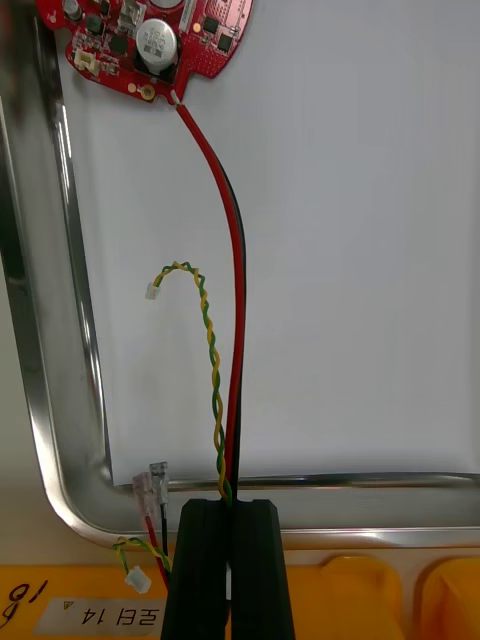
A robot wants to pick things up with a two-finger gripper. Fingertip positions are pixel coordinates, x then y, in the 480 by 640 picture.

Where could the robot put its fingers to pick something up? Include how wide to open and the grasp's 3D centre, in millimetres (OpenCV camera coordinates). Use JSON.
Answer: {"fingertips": [[206, 176], [261, 373]], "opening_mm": 89, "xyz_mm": [2, -18, 172]}

